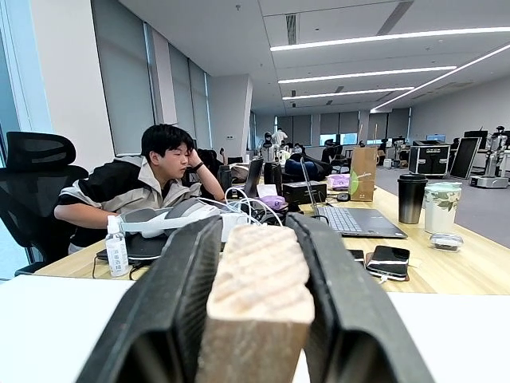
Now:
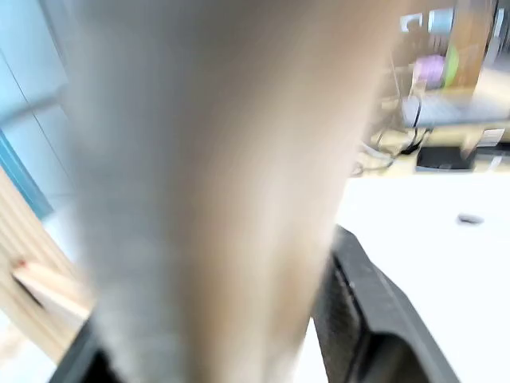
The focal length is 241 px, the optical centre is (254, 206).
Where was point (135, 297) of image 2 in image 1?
out of view
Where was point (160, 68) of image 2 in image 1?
out of view
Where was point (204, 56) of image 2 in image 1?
out of view
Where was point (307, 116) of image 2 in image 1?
out of view
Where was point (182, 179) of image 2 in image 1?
out of view
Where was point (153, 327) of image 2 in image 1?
out of view
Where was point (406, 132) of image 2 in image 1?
hidden
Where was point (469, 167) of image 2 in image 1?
hidden
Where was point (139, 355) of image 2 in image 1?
out of view
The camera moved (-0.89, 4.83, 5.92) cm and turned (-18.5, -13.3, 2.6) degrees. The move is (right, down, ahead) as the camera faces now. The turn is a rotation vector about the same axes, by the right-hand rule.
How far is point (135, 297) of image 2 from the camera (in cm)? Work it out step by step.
In image 1: out of view, so can't triangulate
Estimated depth ≈ 4.0 cm
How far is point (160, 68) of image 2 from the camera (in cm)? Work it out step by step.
In image 1: out of view, so can't triangulate
Estimated depth ≈ 3.0 cm
